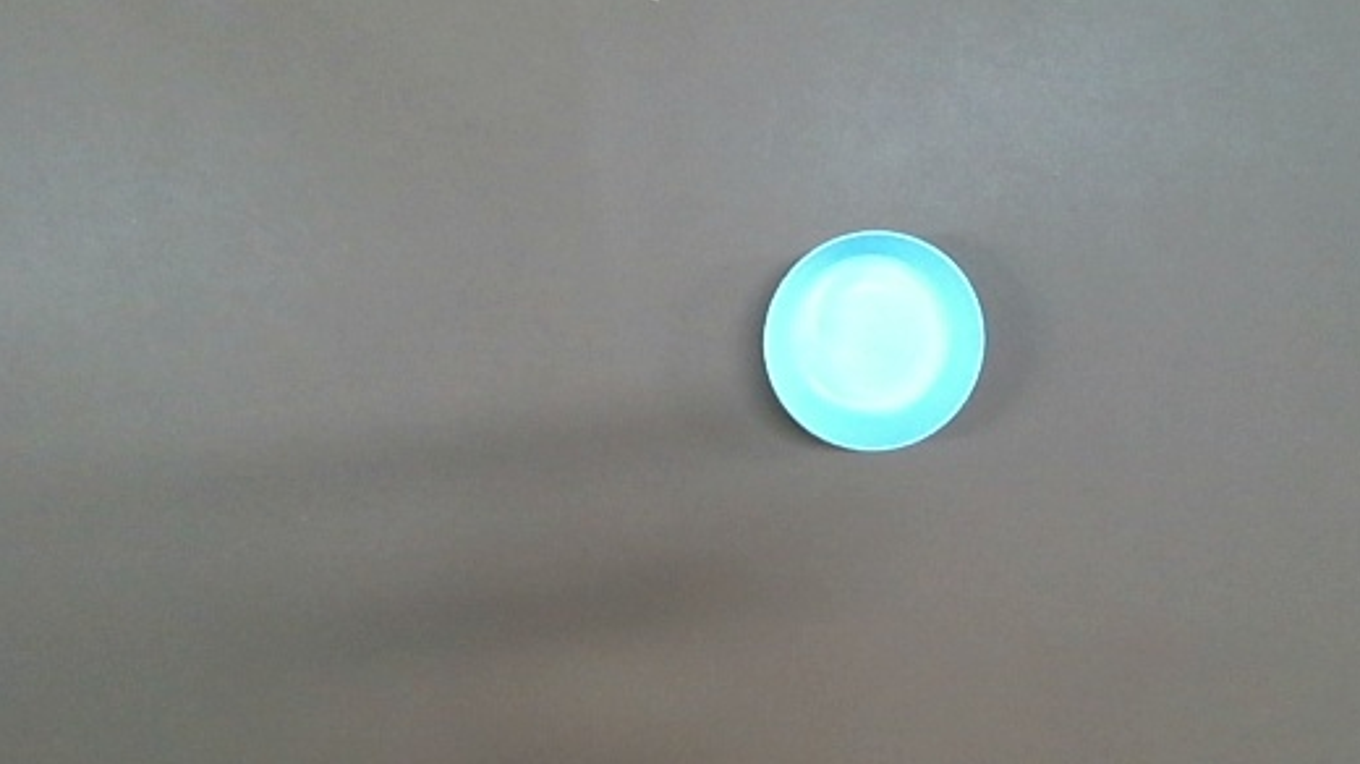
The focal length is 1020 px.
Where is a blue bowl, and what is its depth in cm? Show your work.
Location: (877, 344)
Opposite edges: (762, 341), (984, 341)
Size in the image = 984 - 762 = 222 px
Physical size ~ 12.6 cm
Distance from the camera = focal length * physical size / size in the image = 1020 * 12.6 / 222 = 57.9 cm
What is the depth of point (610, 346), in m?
0.60
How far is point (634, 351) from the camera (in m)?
0.60
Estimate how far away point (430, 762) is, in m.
0.68
